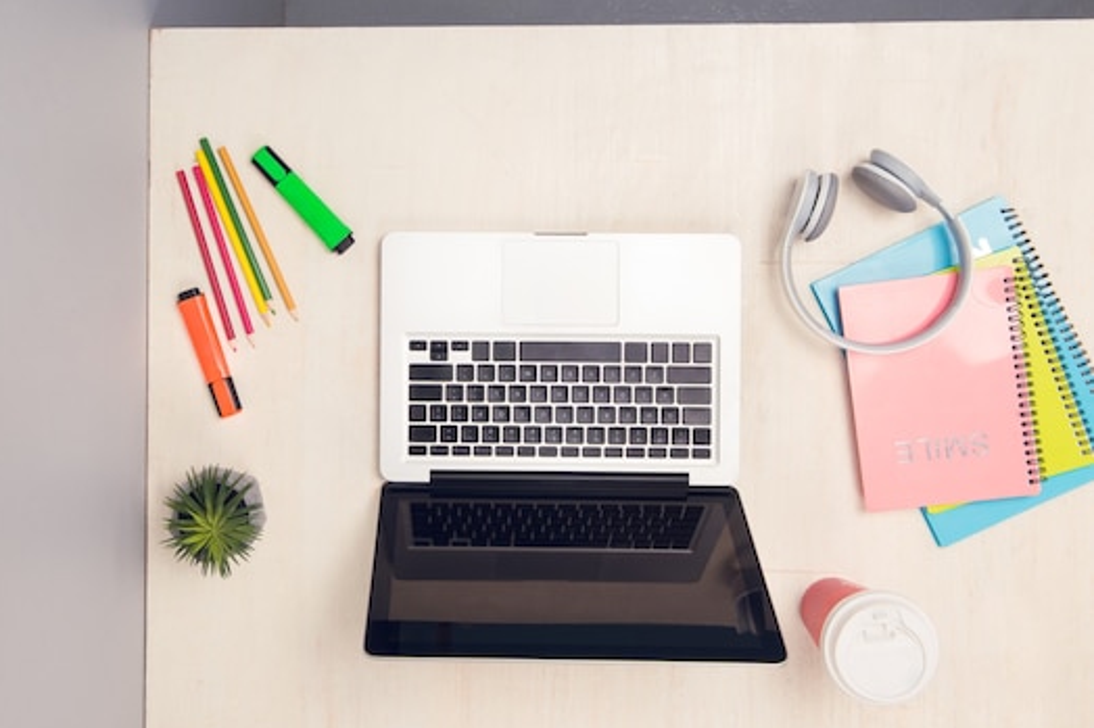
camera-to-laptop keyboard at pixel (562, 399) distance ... 1.3 m
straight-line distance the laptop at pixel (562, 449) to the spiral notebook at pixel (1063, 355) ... 0.5 m
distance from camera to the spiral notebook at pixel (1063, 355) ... 1.3 m
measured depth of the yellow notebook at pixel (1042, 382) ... 1.3 m
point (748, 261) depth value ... 1.3 m
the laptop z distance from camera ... 1.3 m
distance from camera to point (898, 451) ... 1.3 m
